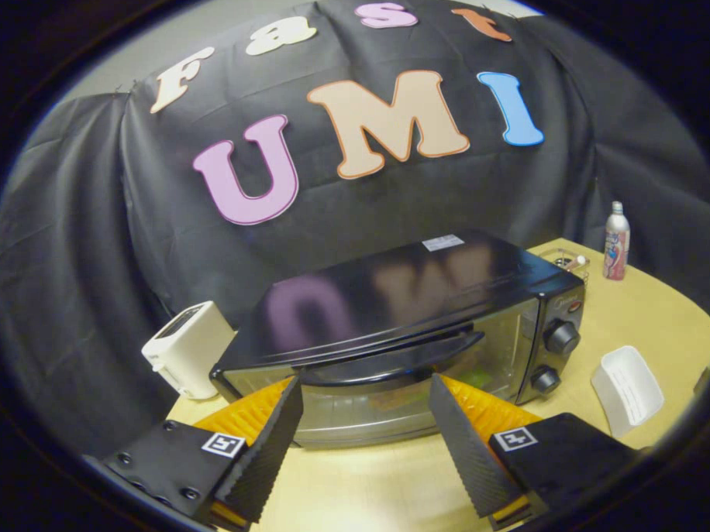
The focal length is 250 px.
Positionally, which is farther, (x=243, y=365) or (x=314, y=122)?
(x=314, y=122)

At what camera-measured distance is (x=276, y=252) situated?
667 mm

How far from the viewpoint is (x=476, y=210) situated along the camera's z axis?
63.5 cm

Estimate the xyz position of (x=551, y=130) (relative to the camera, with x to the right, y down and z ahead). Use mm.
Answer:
(624, -527, 515)

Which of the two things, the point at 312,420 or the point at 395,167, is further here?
the point at 395,167

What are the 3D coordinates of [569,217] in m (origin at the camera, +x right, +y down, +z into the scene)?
(0.737, -0.209, 0.635)

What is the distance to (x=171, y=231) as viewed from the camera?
628 mm

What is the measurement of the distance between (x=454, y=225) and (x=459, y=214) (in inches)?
1.47

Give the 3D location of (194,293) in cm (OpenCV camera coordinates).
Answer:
(-52.4, 9.5, 70.9)

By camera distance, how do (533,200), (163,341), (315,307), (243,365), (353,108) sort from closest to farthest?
(243,365) → (315,307) → (163,341) → (353,108) → (533,200)

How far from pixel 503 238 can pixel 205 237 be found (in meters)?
0.875

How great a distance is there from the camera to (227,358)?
0.187m

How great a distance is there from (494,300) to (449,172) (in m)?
0.547

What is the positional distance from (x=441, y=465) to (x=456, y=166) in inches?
27.81

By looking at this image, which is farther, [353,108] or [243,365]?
[353,108]

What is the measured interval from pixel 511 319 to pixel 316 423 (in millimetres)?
209

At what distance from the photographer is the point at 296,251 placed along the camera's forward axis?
668 millimetres

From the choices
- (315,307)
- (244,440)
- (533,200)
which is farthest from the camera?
(533,200)

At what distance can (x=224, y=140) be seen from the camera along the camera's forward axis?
1.757ft

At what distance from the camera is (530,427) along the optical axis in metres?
0.056

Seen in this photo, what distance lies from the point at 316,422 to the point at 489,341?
0.595 ft

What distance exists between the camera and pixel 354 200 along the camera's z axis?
0.619 m

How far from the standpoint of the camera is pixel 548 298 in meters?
0.150
